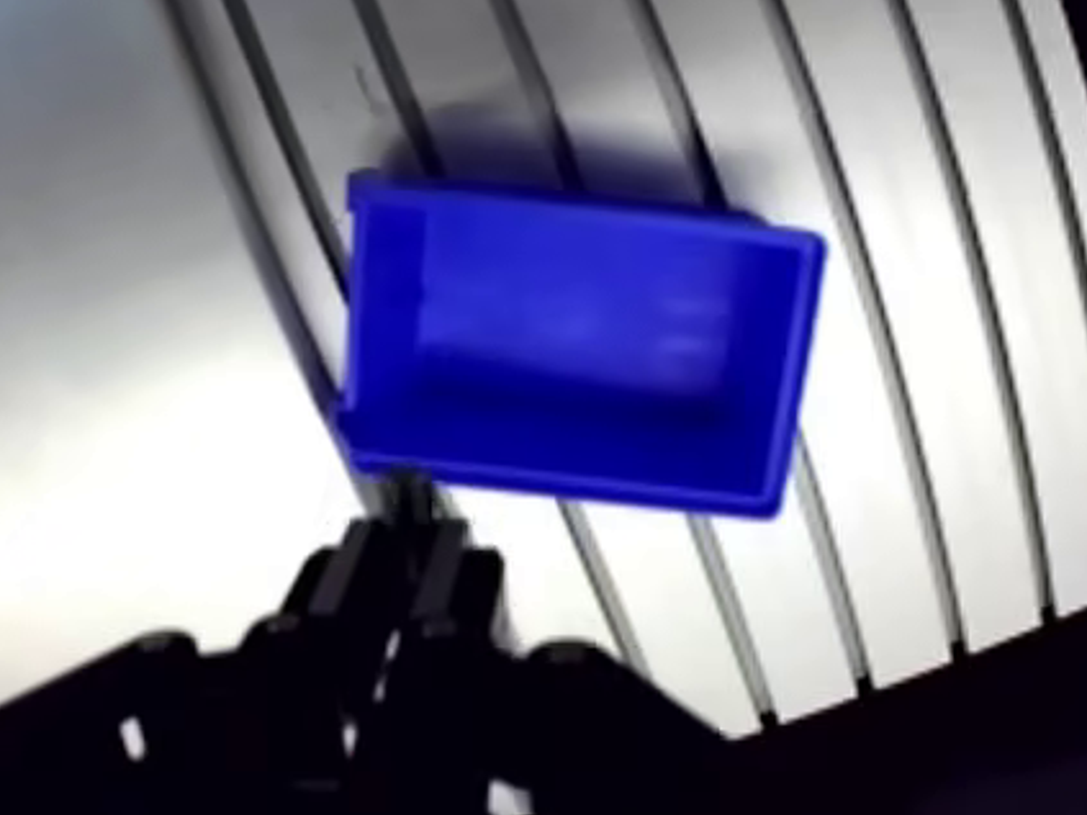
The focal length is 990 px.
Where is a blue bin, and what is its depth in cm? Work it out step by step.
Location: (582, 332)
Endpoints: (353, 322), (802, 373)
Apparent span = sqrt((802 - 353)^2 + (373 - 322)^2) = 452 px
Actual span ≈ 16.6 cm
Depth = focal length * actual span / apparent span = 990 * 16.6 / 452 = 36.4 cm
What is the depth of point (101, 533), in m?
0.42
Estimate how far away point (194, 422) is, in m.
0.40
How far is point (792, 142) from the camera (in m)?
0.37
